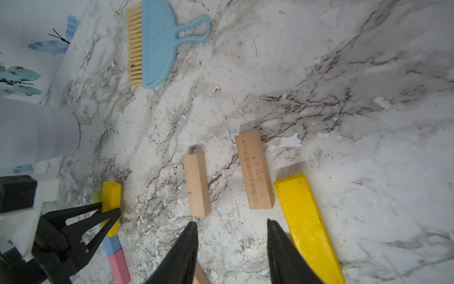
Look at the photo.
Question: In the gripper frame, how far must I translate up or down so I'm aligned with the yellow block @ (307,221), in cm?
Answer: 3.8 centimetres down

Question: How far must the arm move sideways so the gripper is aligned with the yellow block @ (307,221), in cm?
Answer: 7.1 centimetres to the right

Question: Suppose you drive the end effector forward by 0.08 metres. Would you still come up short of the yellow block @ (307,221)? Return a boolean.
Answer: False

